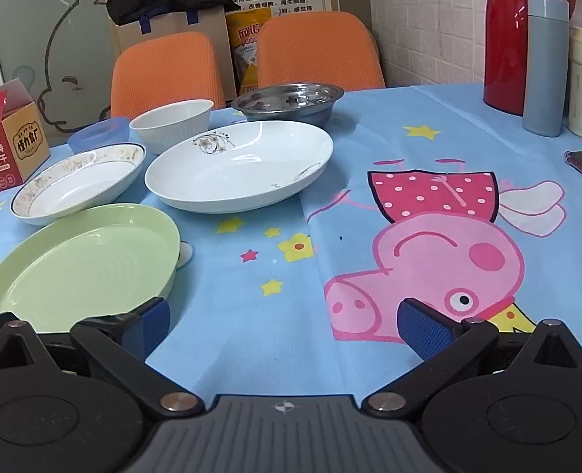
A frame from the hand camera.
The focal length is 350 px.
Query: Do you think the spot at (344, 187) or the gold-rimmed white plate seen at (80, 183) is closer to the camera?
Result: spot at (344, 187)
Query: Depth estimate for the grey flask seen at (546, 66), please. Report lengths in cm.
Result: 31.2
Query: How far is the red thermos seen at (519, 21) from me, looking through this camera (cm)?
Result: 36.0
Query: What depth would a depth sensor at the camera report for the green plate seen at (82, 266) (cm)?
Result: 24.5
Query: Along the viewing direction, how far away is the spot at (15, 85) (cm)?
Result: 41.3
